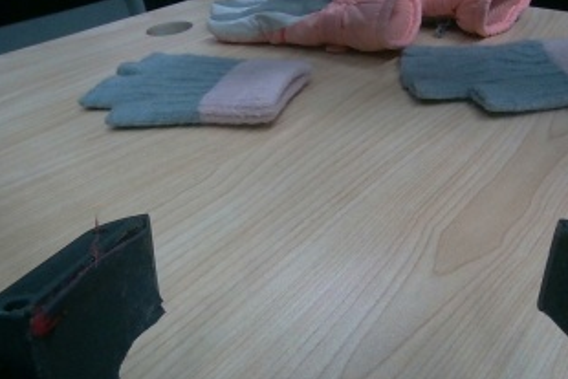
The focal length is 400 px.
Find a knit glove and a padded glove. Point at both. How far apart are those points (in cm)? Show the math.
Knit glove: pixel (169, 90), depth ~ 28.2 cm
Padded glove: pixel (367, 24), depth ~ 30.4 cm
Gap across the image ~ 15.5 cm
Depth gap = 30.4 - 28.2 = 2.2 cm
Distance = sqrt(gap across the image**2 + depth gap**2) = sqrt(15.5**2 + 2.2**2) = 15.7 cm
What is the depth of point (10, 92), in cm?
32.6
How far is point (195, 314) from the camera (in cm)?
15.1
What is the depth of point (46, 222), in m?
0.196
